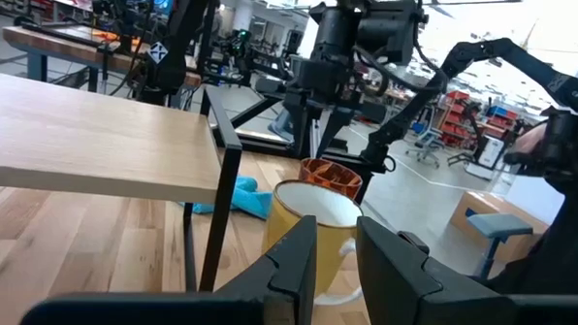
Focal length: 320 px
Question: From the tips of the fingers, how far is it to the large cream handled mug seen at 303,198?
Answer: 209 mm.

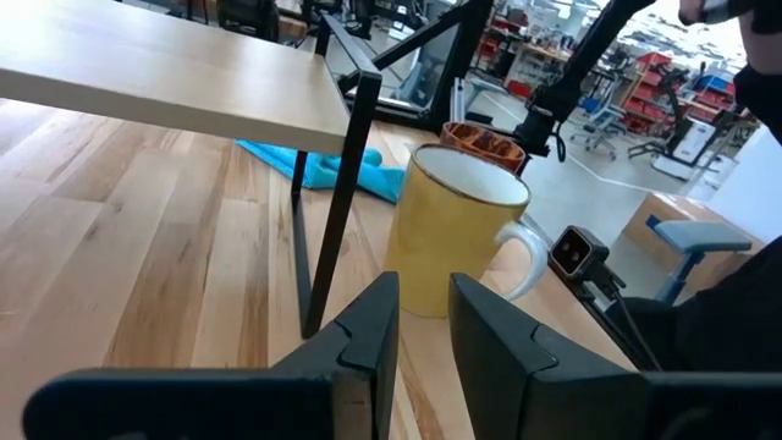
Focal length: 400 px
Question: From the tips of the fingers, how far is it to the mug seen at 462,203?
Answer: 164 mm.

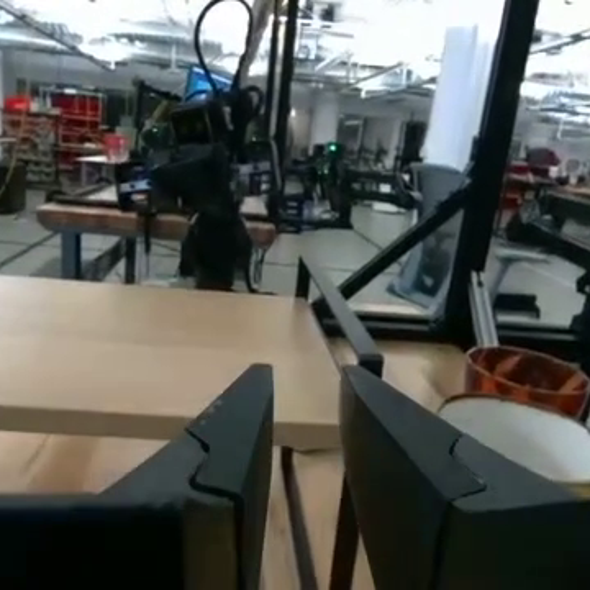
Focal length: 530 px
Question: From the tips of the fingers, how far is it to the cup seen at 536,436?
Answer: 243 mm.

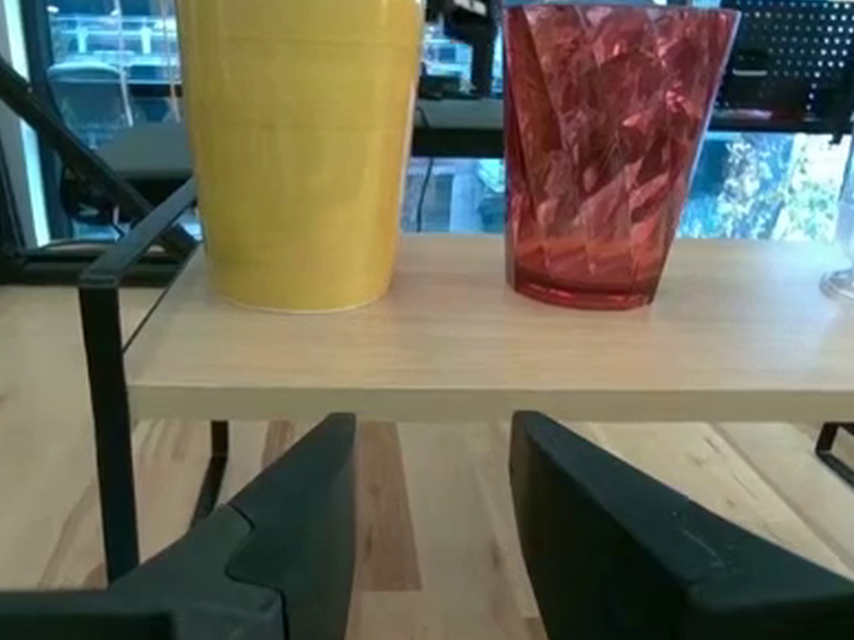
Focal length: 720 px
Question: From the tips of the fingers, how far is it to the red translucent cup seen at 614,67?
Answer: 202 mm.

